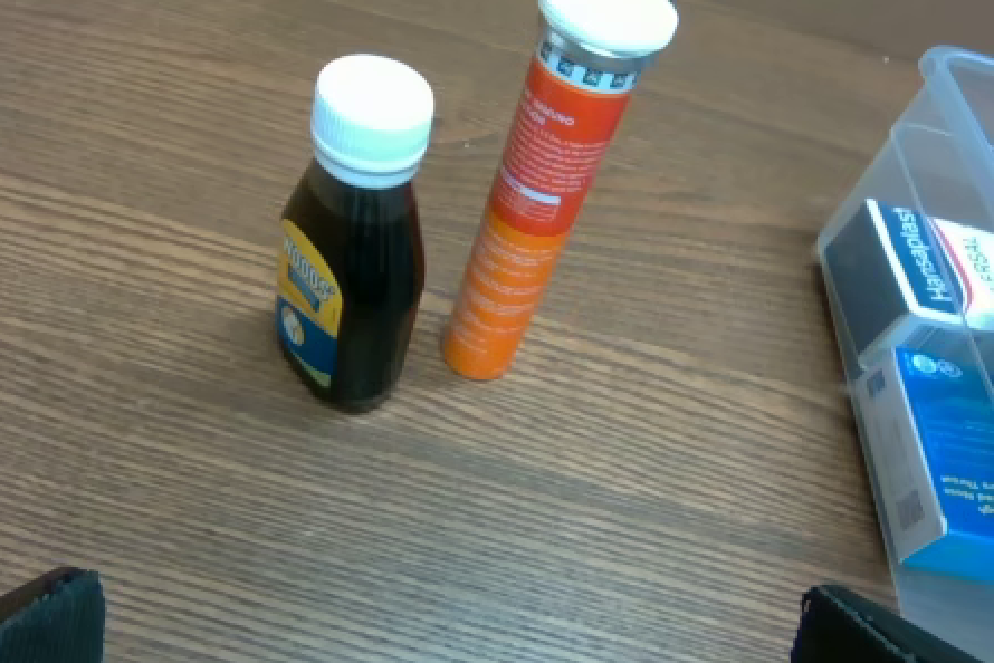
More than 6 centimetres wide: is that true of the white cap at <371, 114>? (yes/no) no
